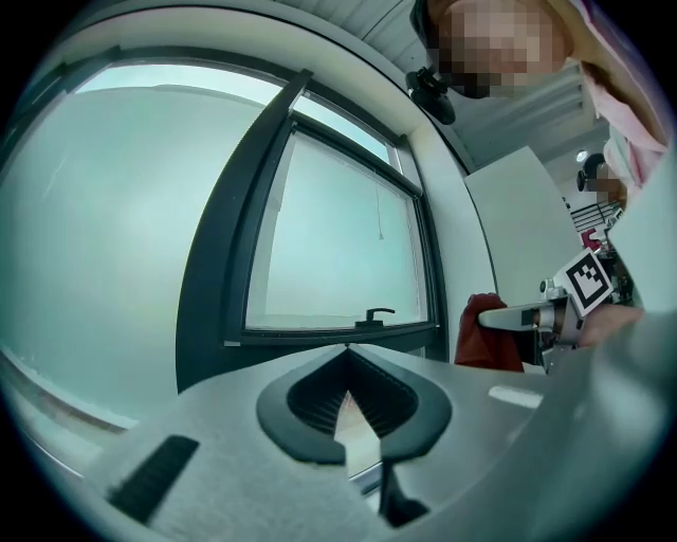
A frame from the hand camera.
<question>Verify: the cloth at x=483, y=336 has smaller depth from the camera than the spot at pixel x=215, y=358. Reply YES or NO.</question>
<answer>YES.</answer>
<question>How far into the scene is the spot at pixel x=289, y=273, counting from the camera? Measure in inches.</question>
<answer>17.6</answer>
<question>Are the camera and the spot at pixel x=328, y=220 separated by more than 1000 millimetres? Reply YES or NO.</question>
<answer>NO.</answer>
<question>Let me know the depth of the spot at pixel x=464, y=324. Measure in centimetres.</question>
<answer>19.1</answer>
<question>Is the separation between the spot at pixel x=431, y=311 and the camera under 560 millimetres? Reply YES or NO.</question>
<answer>NO.</answer>
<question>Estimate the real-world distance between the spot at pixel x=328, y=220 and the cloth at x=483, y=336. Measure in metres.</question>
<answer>0.540</answer>
